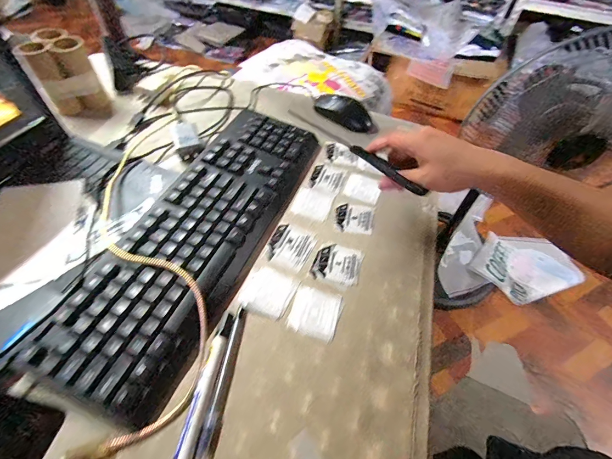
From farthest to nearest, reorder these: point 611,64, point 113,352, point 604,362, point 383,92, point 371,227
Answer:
point 611,64 > point 604,362 > point 383,92 > point 371,227 > point 113,352

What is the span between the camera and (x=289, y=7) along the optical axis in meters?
2.448

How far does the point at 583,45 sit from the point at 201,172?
2.216 metres

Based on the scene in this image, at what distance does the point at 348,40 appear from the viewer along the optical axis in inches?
89.23

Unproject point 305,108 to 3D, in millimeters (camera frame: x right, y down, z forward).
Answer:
(-1, -222, 581)

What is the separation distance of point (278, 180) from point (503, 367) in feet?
3.626

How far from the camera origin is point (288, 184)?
0.451 m

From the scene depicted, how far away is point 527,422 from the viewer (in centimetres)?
96.1

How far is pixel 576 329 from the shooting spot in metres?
1.173

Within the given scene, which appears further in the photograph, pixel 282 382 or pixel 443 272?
pixel 443 272

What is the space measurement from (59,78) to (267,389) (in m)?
0.581

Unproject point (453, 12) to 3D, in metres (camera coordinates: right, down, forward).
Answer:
(0.888, -1.306, 1.896)

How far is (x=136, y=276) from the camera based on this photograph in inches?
13.12

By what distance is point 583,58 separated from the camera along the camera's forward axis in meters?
1.698

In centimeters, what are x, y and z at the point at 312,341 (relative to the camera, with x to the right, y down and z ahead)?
(0.7, 11.7, 33.1)

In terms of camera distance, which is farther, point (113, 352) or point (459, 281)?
point (459, 281)

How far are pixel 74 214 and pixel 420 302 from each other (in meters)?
0.441

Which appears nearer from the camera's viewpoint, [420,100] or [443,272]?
[443,272]

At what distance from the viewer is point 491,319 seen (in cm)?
118.5

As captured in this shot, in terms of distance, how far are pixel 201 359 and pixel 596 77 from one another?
244.0cm

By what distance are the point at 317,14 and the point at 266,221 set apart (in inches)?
89.83

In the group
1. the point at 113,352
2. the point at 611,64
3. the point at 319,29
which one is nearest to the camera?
the point at 113,352

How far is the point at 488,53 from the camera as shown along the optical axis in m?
1.904
